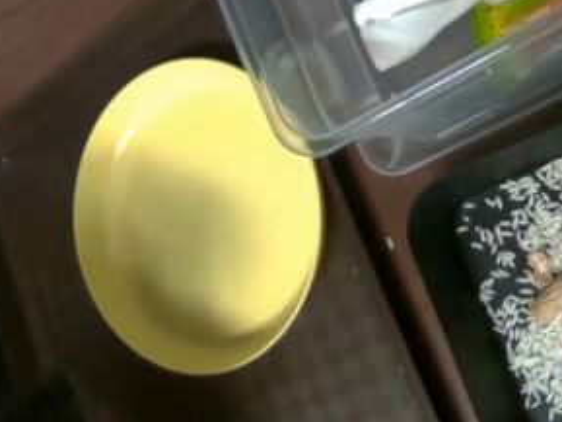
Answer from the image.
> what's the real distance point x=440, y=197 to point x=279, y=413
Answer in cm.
The distance from point x=440, y=197 to point x=279, y=413 is 16.1 cm.
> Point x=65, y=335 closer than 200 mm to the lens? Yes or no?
no
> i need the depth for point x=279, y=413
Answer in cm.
From the viewpoint of this photo, point x=279, y=413 is 37.5 cm away.
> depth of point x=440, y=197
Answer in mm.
In this image, the depth of point x=440, y=197 is roughly 313 mm.
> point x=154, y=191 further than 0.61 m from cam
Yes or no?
no
